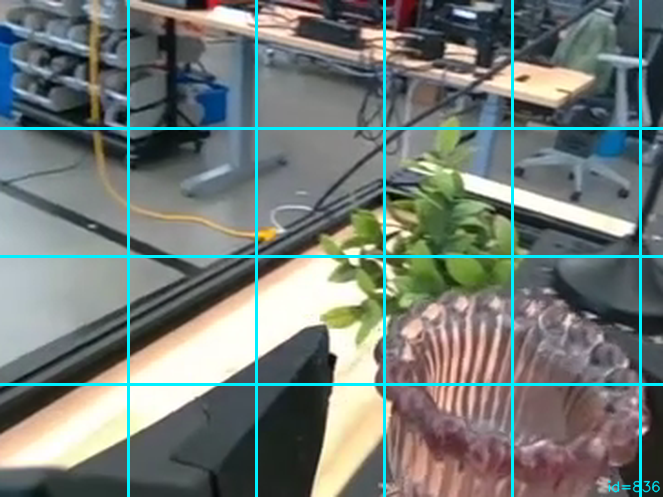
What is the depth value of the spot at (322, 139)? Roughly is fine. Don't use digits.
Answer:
Three hundred sixty-eight centimetres
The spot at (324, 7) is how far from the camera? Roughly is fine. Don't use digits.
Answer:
Two hundred forty-one centimetres
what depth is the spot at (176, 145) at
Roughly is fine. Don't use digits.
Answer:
Three hundred eighteen centimetres
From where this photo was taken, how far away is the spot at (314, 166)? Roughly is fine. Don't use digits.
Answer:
Three hundred twenty-eight centimetres
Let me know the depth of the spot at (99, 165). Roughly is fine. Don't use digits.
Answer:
Two hundred ninety-six centimetres
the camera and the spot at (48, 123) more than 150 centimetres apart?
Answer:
Yes
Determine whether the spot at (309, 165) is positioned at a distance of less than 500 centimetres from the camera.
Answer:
Yes
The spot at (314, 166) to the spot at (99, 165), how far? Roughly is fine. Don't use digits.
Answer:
One hundred five centimetres
